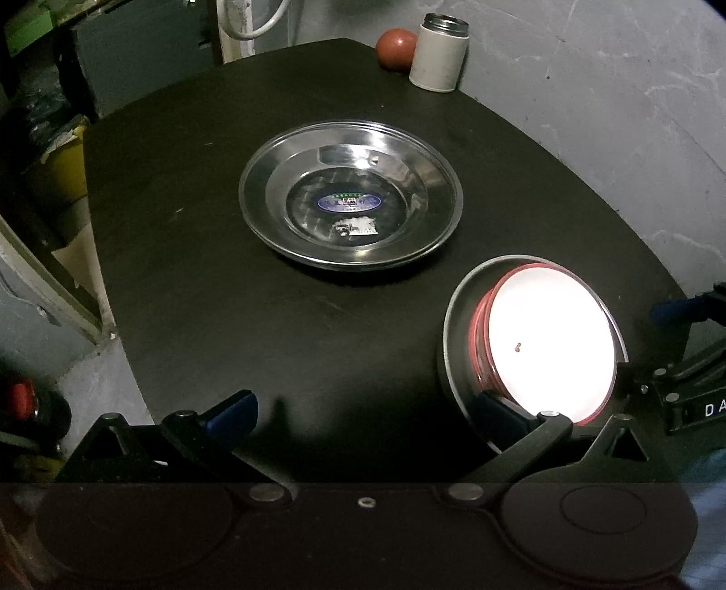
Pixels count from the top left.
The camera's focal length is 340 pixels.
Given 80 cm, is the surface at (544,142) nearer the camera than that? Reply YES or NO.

YES

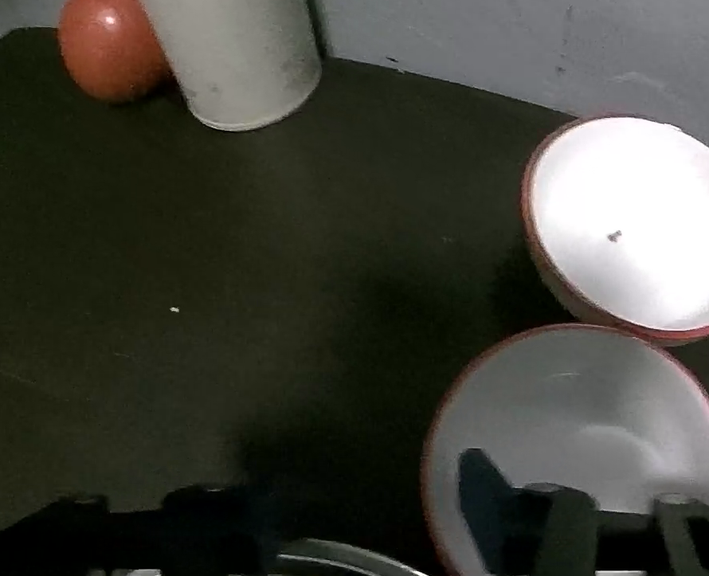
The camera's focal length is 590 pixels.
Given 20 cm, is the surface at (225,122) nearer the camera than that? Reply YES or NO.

NO

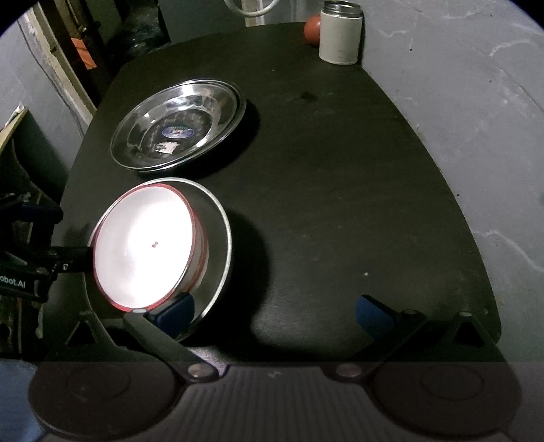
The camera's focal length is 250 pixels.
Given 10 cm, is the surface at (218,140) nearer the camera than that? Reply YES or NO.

NO

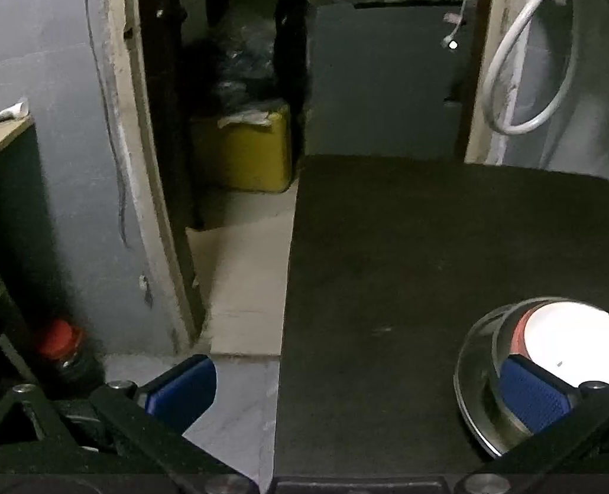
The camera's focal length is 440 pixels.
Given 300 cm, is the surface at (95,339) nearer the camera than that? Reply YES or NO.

YES

